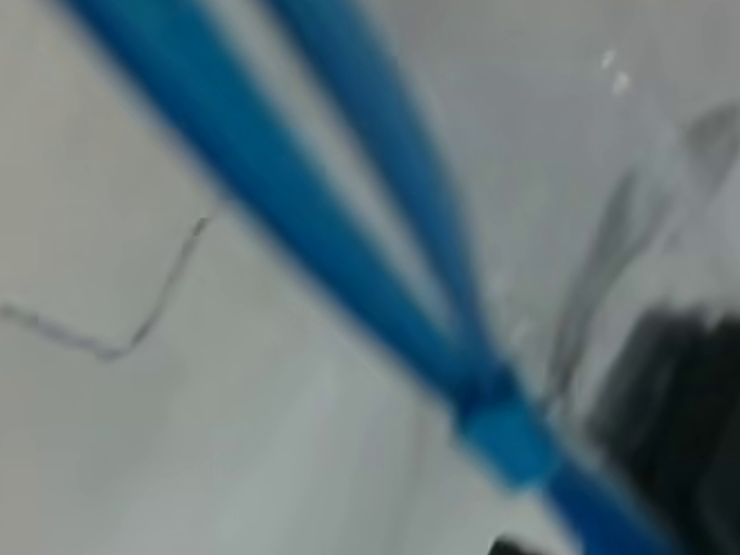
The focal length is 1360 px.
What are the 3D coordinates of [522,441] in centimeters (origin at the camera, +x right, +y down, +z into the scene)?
(1.2, 1.3, 10.7)

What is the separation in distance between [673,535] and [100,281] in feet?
0.533

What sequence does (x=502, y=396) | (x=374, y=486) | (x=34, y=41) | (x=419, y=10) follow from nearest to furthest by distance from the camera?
(x=502, y=396)
(x=34, y=41)
(x=419, y=10)
(x=374, y=486)

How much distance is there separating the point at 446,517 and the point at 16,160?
20.0cm

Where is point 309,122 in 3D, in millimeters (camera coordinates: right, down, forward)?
(-13, -32, 293)

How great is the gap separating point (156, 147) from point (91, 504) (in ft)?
0.264

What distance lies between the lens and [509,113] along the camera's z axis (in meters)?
0.341

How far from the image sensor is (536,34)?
1.101 ft

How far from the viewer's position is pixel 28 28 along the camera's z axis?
239 millimetres

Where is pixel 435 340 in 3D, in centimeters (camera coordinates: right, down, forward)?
(0.5, 0.5, 10.3)

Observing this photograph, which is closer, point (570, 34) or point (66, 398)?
point (66, 398)

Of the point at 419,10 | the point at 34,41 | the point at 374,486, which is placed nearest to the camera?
the point at 34,41

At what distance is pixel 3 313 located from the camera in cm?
25.9

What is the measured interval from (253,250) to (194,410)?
0.127 feet

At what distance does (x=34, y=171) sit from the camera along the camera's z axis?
0.251 meters

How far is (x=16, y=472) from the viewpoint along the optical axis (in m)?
0.277

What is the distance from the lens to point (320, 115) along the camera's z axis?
29.5cm

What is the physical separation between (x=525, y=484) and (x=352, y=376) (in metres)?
0.232

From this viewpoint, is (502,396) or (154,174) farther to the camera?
(154,174)

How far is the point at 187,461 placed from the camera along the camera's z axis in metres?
0.312

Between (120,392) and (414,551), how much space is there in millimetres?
142

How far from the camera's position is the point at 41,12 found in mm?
239
